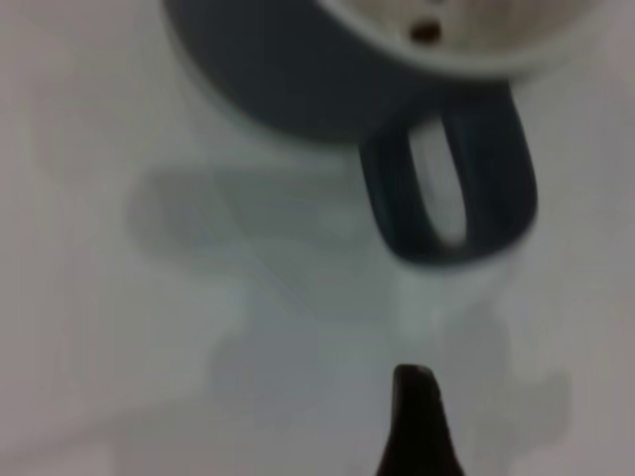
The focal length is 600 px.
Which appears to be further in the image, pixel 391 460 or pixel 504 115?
pixel 504 115

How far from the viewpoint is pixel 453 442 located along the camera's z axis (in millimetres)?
211

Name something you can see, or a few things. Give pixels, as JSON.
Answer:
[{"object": "cup", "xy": [327, 84]}]

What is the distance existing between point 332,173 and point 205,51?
5.3cm

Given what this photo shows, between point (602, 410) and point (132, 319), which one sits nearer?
point (132, 319)

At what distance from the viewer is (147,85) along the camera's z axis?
0.175 meters

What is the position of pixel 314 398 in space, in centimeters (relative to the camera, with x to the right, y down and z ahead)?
(0.1, 5.1, 19.7)

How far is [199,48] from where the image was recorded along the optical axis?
177mm

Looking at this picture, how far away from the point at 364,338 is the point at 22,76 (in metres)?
0.128

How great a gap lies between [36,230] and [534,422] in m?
0.178

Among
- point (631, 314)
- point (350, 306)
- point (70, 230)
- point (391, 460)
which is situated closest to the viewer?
point (391, 460)

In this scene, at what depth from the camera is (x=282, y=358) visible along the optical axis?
19.3 cm

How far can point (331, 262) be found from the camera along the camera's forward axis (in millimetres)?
194

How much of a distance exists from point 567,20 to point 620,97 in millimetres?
35

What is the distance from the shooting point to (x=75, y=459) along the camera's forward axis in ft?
0.592

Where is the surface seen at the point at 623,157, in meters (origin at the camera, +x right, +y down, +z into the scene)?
(0.111, -0.031, 0.217)

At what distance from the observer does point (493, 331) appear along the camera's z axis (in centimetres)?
21.1

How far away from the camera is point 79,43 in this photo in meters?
0.170
